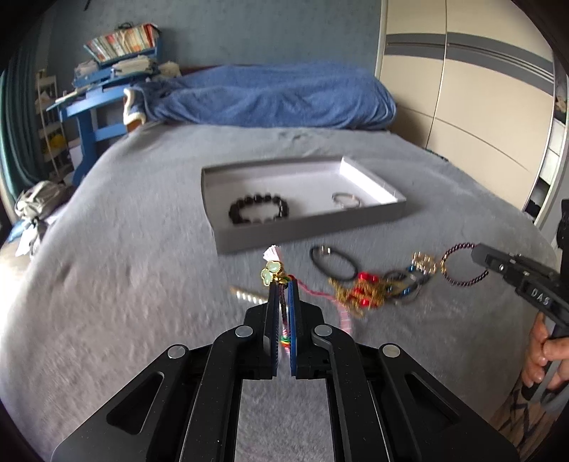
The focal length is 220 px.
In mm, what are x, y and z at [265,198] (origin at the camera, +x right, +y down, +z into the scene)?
(-29, -54, 326)

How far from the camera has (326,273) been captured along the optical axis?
0.739 feet

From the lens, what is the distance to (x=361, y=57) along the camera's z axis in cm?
145.6

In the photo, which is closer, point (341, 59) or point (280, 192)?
point (280, 192)

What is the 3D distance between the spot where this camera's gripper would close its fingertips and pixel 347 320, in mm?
88

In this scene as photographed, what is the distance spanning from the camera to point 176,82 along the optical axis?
3.030 feet

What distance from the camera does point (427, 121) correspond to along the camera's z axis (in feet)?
4.039

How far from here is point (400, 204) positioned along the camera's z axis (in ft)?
0.993

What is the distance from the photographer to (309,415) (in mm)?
114

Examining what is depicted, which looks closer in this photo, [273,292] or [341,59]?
[273,292]

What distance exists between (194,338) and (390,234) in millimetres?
281

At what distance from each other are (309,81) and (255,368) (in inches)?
49.12

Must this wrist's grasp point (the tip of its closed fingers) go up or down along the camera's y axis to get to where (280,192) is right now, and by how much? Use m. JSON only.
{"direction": "up", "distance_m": 0.104}

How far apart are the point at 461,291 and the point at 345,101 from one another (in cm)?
101.1

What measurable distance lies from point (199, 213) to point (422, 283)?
311 mm

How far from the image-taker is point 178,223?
0.279 meters

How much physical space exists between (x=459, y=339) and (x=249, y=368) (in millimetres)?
221

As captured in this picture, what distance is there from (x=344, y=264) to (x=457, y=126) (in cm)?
151.8

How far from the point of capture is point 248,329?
3.09 inches

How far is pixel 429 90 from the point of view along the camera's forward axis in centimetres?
110.9

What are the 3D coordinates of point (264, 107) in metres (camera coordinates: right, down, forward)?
(-0.094, -0.586, 0.882)

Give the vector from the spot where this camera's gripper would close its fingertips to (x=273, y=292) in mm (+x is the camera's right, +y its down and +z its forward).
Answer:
(-5, -5, -20)

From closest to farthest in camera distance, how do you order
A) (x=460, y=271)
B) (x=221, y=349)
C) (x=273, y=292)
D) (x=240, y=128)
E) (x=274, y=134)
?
(x=221, y=349) < (x=273, y=292) < (x=460, y=271) < (x=274, y=134) < (x=240, y=128)

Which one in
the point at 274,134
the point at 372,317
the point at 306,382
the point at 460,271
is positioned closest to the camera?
the point at 306,382

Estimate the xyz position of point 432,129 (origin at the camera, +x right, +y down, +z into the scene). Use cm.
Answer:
(109.6, -77.6, 120.7)

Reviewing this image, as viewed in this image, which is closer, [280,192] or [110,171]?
[280,192]

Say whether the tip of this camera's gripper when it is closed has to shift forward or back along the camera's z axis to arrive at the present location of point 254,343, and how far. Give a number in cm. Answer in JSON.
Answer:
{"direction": "back", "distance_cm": 5.4}
